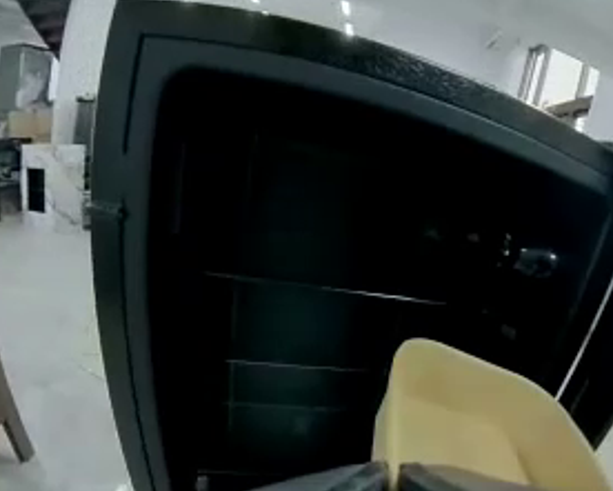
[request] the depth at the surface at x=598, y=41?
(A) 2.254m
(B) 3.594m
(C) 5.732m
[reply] (A)
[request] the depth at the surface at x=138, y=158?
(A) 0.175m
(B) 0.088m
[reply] (A)
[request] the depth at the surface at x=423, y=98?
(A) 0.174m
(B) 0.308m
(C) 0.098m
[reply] (A)
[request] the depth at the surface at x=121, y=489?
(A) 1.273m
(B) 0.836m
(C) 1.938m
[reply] (B)
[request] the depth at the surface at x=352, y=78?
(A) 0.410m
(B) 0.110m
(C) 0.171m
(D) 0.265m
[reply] (C)
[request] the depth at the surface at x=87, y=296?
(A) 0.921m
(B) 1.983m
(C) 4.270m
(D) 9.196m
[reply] (B)
